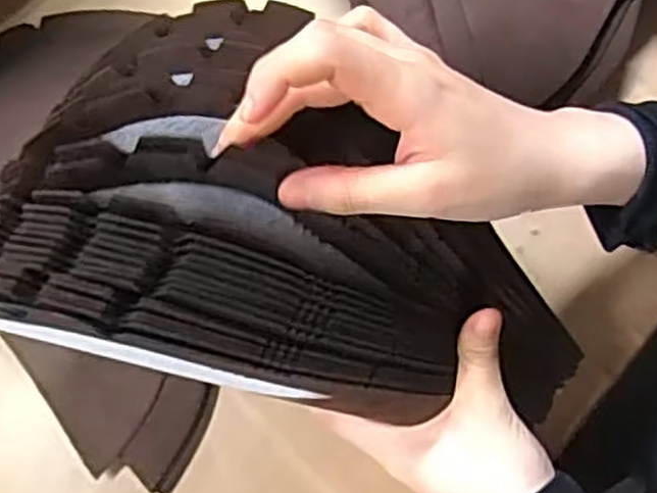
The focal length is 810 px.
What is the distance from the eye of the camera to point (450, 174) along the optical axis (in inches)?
12.18

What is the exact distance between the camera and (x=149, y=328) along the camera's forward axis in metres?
0.291

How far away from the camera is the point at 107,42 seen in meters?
0.534

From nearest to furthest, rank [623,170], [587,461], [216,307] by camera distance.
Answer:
[216,307]
[623,170]
[587,461]

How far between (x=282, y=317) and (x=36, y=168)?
105mm

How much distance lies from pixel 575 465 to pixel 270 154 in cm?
30.1

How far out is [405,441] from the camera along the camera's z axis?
0.393m

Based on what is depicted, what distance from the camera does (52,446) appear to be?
482 millimetres

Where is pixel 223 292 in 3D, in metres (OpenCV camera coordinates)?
(-0.036, 0.016, 0.299)

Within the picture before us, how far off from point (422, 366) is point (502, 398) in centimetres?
4.3

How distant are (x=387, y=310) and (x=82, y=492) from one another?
22.5 cm

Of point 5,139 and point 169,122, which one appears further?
point 5,139

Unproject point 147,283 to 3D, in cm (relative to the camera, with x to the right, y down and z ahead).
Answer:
(-6.0, 1.2, 29.2)

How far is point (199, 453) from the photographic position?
462 mm

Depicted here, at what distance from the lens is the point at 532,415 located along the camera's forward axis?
407 millimetres

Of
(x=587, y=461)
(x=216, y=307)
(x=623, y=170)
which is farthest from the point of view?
(x=587, y=461)

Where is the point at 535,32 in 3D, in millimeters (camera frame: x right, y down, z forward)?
(120, -125, 451)

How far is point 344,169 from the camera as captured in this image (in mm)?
313

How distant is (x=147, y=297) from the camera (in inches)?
11.53

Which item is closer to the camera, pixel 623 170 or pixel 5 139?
pixel 623 170

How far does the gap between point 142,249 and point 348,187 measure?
0.250 feet

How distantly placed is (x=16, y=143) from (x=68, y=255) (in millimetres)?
249
